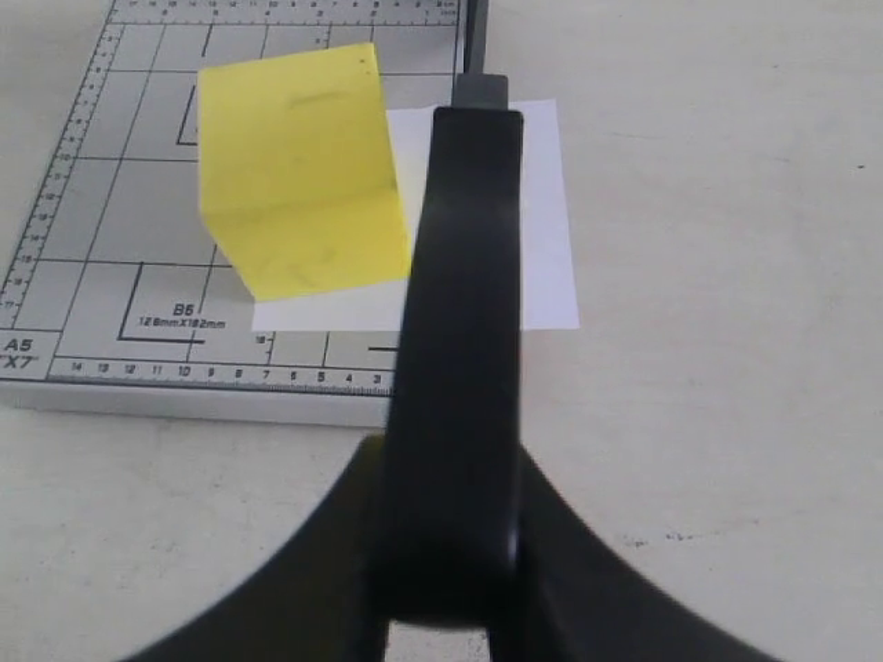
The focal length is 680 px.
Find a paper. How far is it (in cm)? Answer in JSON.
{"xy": [298, 192], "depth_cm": 20.6}
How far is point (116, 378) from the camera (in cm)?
24.7
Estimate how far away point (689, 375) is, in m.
0.272
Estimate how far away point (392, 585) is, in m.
0.078
